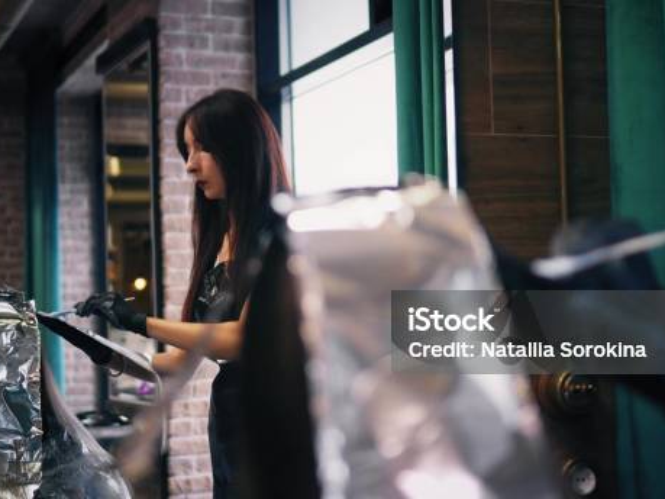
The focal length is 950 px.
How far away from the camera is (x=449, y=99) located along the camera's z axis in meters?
2.63

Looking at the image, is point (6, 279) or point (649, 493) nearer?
point (649, 493)

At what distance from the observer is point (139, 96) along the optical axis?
540 cm

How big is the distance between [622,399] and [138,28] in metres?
3.12

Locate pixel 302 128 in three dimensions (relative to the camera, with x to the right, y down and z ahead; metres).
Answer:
(-0.14, -0.54, 4.21)

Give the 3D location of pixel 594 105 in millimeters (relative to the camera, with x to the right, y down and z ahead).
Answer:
(588, -323, 2146)

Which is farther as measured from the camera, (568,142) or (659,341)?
(568,142)

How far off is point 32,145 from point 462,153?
5.04 meters

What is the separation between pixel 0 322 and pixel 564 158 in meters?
1.25

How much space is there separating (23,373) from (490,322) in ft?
2.79

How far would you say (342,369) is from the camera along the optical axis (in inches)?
27.2

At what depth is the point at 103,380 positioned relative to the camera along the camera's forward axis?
20.6 ft

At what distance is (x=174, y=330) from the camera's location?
2.23m

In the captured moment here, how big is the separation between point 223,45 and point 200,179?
212 cm

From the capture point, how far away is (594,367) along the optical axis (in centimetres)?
161

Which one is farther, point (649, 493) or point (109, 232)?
point (109, 232)

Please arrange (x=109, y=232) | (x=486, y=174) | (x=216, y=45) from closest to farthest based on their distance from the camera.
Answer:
(x=486, y=174) < (x=216, y=45) < (x=109, y=232)

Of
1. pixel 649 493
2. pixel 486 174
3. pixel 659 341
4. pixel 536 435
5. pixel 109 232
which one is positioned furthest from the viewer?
pixel 109 232

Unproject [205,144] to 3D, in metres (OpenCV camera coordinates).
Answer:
(-0.31, -0.26, 2.31)

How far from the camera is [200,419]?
4.24 meters

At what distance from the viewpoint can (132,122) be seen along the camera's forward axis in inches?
232

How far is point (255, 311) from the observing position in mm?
739

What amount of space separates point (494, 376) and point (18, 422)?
3.15 feet
